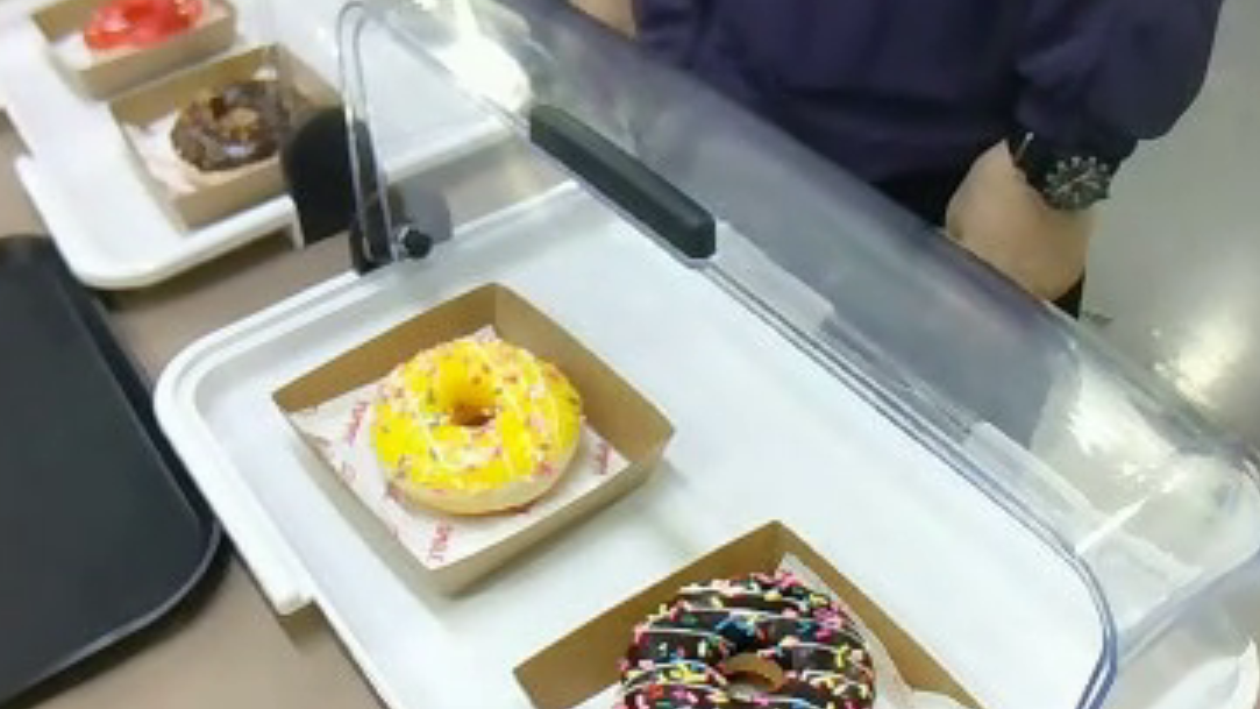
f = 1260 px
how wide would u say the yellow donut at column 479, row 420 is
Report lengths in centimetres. 9.3 cm.
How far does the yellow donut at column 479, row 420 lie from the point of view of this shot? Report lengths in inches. 22.3 in.
